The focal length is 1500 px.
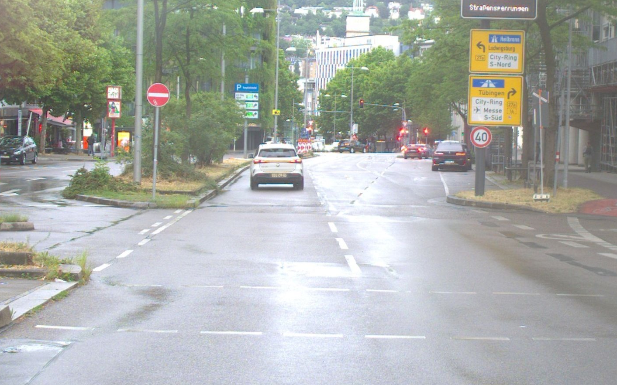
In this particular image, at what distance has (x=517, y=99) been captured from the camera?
41.7 m

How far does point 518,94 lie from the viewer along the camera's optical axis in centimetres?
4166

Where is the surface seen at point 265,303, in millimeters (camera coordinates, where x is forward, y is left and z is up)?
(15162, 432, -1116)

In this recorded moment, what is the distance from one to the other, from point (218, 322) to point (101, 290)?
306cm

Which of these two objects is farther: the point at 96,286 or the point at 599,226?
the point at 599,226

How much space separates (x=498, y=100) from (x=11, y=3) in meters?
36.2

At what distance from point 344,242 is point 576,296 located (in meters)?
9.19

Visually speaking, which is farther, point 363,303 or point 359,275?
point 359,275

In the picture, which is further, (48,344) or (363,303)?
(363,303)

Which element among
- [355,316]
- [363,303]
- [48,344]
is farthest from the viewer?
[363,303]

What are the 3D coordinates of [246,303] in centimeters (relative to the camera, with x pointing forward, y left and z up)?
(1513, 63, -111)

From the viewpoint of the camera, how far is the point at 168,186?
139 ft

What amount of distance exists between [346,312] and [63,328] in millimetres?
3110

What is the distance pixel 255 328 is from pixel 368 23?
2953cm

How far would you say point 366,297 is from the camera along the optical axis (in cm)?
1603

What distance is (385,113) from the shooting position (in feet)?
138

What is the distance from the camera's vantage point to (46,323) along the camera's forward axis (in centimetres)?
1302

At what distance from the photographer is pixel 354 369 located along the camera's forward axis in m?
10.9

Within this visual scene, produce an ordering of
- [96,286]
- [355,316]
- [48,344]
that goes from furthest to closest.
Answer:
1. [96,286]
2. [355,316]
3. [48,344]

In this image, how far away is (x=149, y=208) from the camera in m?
35.9

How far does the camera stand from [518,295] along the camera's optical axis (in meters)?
16.5

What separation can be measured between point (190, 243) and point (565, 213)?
1448 centimetres

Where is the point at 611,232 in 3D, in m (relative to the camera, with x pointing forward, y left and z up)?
(30.13, -6.09, -0.81)
